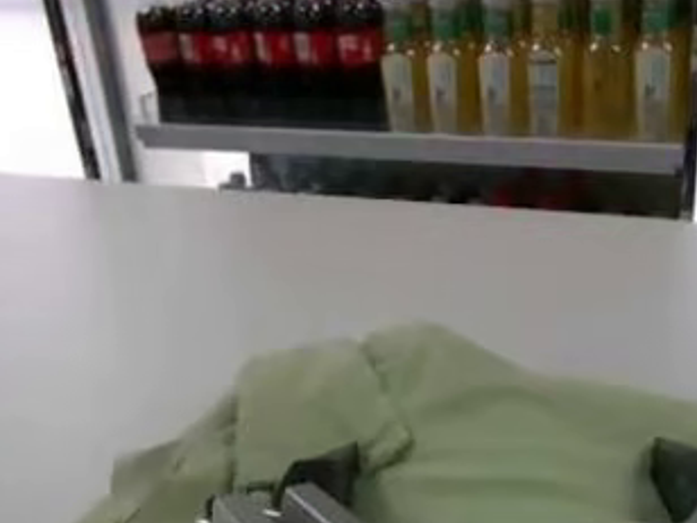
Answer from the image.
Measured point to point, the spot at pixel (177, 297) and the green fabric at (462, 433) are 217 millimetres apart.
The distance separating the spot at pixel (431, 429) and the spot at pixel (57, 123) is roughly 2293 millimetres.
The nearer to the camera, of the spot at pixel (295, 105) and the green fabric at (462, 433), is the green fabric at (462, 433).
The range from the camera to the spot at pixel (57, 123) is 2342 millimetres.
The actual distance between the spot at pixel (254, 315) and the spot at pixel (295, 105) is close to 846 millimetres.
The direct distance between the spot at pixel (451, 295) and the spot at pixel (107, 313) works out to 179 millimetres.
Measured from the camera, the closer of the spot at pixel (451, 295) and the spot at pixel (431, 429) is the spot at pixel (431, 429).
